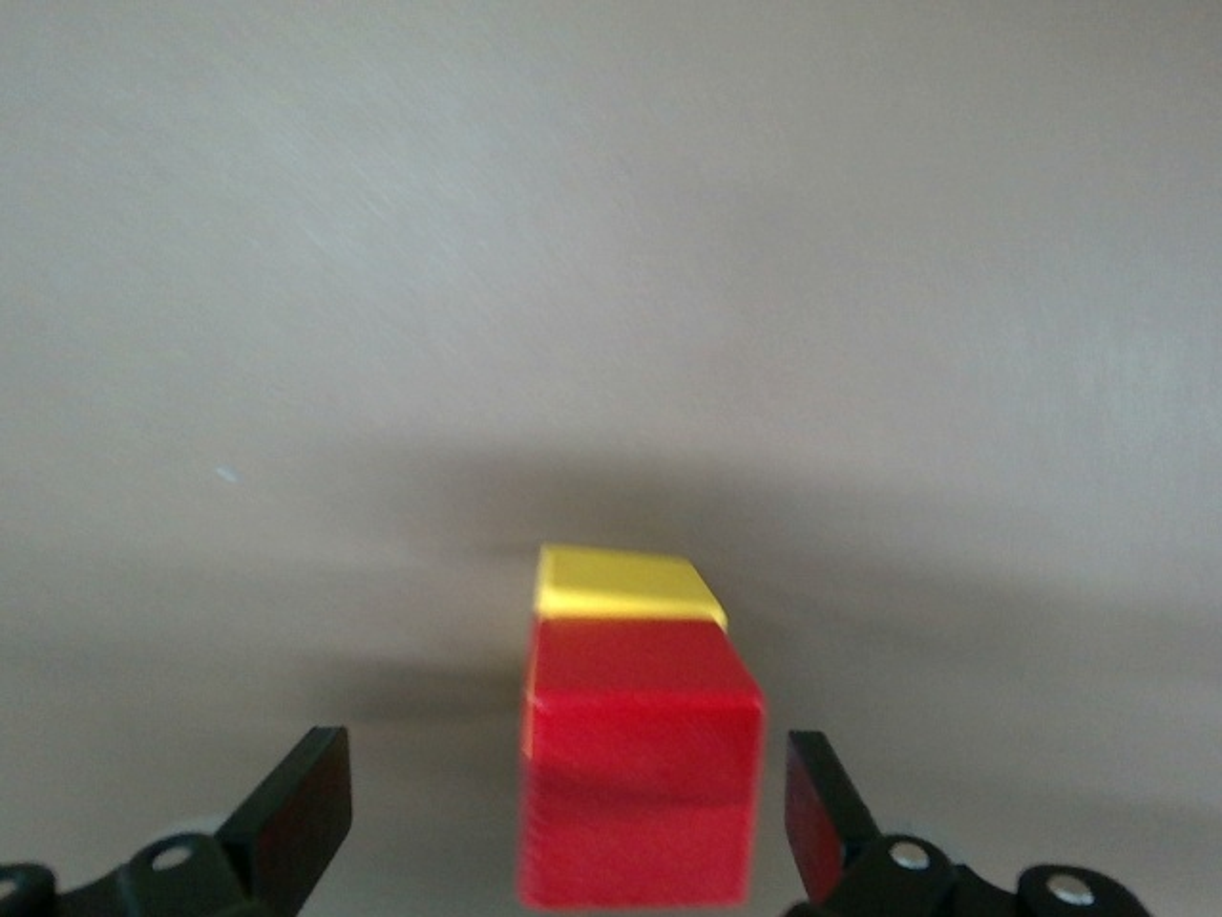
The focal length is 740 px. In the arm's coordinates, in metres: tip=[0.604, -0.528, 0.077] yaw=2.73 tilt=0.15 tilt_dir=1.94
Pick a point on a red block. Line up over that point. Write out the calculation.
Red block: pixel (642, 730)
Spot straight below the gripper: (570, 746)
Error right in the picture ≈ 0.015 m
Error up in the picture ≈ 0.011 m
Picture right, in the arm's axes = (cos(yaw), sin(yaw)) = (cos(2.73), sin(2.73)) = (-0.916, 0.400)
Picture up, in the arm's axes = (-sin(yaw), cos(yaw)) = (-0.400, -0.916)
Move = error right × picture right + error up × picture up = 0.015 × (-0.916, 0.400) + 0.011 × (-0.400, -0.916) = (-0.018, -0.004) m
New position = tip + move = (0.604, -0.528) + (-0.018, -0.004) = (0.586, -0.532) m
Distance to move = √((-0.018)² + (-0.004)²) = 0.018 m
Lined up before moving (within 0.02 m)? 0.018 < 0.02, so yes
